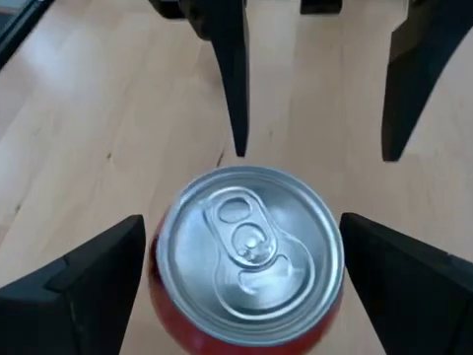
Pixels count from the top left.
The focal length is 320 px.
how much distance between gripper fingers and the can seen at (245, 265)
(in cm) 2.7 cm
